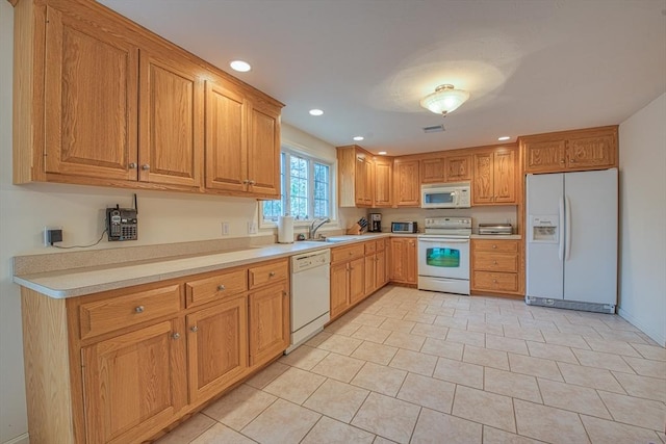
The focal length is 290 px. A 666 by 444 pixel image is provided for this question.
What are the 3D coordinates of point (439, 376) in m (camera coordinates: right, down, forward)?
(0.80, 1.16, 2.20)

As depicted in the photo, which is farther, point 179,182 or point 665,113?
point 665,113

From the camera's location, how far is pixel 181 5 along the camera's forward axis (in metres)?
1.54

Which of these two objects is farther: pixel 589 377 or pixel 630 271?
pixel 630 271

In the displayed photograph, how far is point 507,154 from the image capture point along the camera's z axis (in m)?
4.48

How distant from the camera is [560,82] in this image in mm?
2404

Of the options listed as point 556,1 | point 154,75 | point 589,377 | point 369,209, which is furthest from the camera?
point 369,209

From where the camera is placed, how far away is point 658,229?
279cm

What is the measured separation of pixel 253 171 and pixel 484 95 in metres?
2.17

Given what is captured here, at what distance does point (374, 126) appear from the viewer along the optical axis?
11.7 ft

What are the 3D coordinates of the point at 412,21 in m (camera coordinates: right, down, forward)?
(0.45, -1.13, 1.65)

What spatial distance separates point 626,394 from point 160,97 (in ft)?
11.8

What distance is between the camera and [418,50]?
194 centimetres

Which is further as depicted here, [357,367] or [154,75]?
[357,367]

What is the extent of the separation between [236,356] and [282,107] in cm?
224

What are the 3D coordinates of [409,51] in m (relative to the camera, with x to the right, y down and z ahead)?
(0.51, -1.14, 1.96)

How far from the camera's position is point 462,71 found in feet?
7.24

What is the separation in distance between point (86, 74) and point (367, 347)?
2758mm

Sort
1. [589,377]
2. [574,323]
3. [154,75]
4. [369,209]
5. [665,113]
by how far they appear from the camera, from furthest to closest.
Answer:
[369,209] → [574,323] → [665,113] → [589,377] → [154,75]

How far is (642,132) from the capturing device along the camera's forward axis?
3027 mm

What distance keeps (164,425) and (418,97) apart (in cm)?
300

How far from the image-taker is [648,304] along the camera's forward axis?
2.94m

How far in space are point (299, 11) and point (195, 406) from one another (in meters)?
2.29
